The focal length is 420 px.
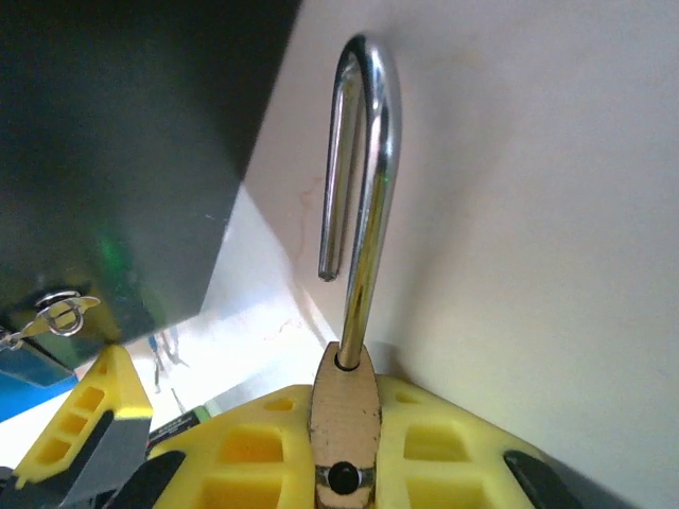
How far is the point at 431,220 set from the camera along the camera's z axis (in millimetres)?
65

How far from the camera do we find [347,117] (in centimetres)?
6.1

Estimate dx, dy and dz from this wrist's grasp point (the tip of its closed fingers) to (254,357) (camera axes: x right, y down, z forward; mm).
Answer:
(-38, 12, 91)

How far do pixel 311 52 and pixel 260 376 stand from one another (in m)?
0.151

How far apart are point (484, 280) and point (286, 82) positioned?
0.052 metres

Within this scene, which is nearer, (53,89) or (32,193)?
(53,89)

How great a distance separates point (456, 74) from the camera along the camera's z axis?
0.171ft

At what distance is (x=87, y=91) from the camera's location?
6.6cm

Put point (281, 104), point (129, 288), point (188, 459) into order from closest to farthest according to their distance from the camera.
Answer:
point (188, 459)
point (281, 104)
point (129, 288)

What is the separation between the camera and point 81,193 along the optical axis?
0.089 metres

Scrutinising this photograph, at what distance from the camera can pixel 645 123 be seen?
0.124 ft

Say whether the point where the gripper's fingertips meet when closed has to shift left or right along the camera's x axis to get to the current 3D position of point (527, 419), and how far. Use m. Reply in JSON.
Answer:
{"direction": "right", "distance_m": 0.028}

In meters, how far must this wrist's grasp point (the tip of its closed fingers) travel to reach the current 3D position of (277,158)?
0.057

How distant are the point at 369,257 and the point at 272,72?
1.73 inches

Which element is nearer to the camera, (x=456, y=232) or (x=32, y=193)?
(x=456, y=232)

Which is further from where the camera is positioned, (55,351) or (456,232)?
(55,351)

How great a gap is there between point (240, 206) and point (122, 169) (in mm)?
41

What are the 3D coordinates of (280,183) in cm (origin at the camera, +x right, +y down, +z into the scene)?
(-1.3, -1.7, 9.8)

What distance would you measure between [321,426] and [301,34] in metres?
0.066

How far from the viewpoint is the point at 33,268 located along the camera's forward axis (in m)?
0.111

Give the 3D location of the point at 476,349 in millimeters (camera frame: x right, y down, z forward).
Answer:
(22, 15, 67)

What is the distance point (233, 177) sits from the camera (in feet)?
0.369

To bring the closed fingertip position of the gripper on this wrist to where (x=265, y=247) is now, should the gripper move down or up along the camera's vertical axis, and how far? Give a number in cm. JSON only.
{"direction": "up", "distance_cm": 3.6}

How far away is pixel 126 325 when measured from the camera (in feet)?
0.625

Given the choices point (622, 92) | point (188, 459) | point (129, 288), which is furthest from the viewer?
point (129, 288)

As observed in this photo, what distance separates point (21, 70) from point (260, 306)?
10.1 centimetres

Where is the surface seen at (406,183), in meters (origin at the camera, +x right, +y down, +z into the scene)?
(0.011, -0.011, 0.066)
